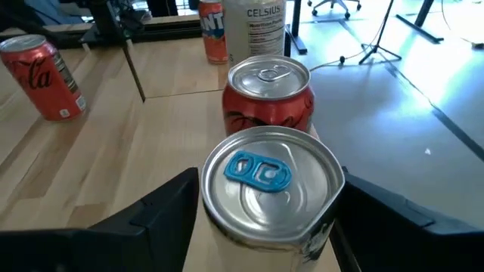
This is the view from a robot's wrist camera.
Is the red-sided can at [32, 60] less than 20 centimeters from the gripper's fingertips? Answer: No.
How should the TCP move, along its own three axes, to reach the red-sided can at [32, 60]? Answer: 0.30 meters left, 0.04 meters up, 0.25 meters forward.
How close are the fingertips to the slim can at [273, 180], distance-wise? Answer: 0.02 meters.
